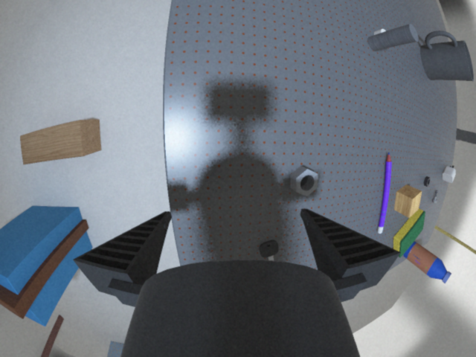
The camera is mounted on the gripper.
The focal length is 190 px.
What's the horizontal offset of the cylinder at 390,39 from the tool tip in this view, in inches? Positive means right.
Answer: +7.3
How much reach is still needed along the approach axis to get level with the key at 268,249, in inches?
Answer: 1.9
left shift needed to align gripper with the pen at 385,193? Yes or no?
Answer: No.
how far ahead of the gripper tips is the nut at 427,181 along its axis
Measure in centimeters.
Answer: 11.6
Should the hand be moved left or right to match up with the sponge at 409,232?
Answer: right
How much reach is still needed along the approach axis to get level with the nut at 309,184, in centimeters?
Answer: 6.6
